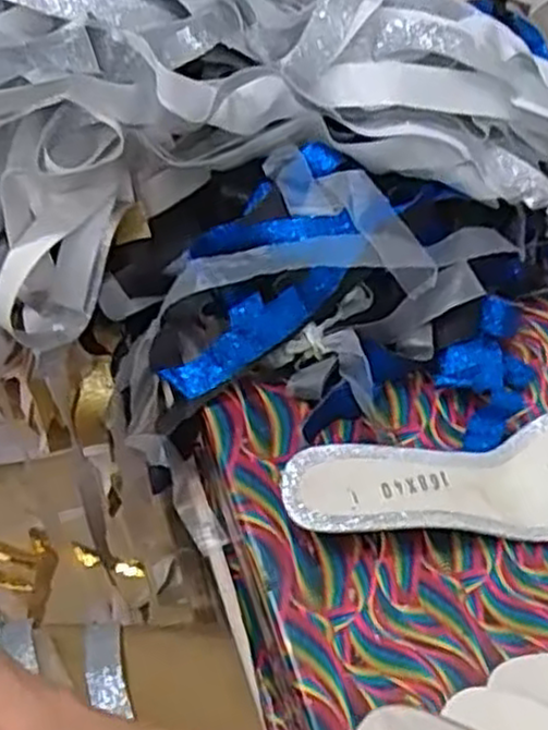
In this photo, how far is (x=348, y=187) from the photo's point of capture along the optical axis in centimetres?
50.6

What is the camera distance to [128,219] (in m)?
0.576

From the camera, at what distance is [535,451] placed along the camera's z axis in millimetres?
490

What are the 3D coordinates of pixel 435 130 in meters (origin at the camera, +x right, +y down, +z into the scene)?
(0.104, -0.148, 0.518)

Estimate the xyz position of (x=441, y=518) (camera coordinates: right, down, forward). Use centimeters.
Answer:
(9.6, 8.8, 44.6)

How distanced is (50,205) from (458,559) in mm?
354

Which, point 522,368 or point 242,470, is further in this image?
point 522,368

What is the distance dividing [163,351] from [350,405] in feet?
0.431

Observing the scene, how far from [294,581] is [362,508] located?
0.056 meters

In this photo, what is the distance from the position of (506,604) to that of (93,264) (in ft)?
1.156

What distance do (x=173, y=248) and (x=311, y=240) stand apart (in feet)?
0.331

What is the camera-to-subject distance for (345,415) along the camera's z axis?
1.669 feet

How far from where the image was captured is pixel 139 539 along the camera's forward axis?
1156 millimetres

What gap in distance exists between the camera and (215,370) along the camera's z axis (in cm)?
51.0

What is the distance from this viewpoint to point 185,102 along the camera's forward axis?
0.506 m

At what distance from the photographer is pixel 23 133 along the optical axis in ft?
1.721

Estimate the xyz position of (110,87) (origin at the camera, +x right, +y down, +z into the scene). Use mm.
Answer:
(-99, -168, 502)

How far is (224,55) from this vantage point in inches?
21.17

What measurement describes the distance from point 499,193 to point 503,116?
0.158ft
